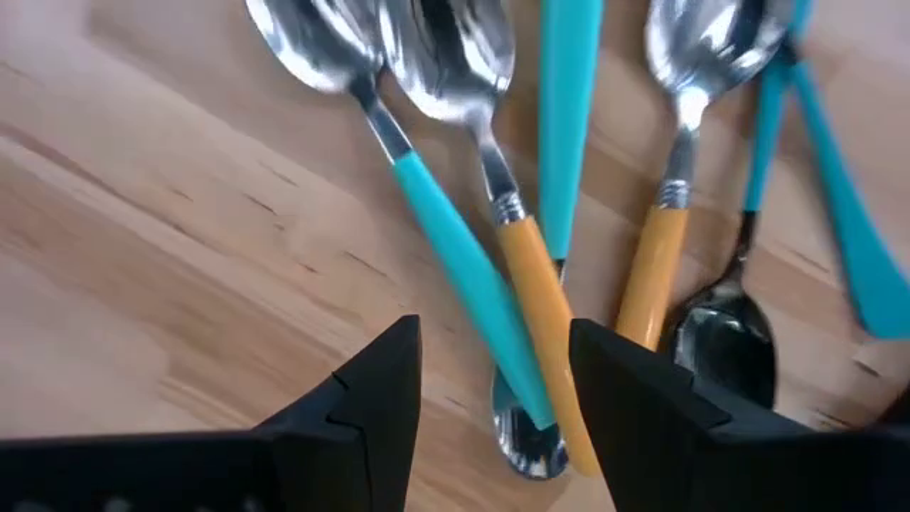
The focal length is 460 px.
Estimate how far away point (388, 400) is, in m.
0.070
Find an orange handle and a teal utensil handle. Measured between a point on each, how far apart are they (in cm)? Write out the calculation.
Orange handle: at (542, 297), depth ≈ 14.5 cm
Teal utensil handle: at (560, 44), depth ≈ 13.5 cm
Offset across the image ≈ 7.6 cm
Depth offset = 14.5 − 13.5 = 1.0 cm
Total distance = √(offset across the image² + depth offset²) = √(7.6² + 1.0²) = 7.7 cm
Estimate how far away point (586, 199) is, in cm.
16.1
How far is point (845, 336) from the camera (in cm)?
16.8
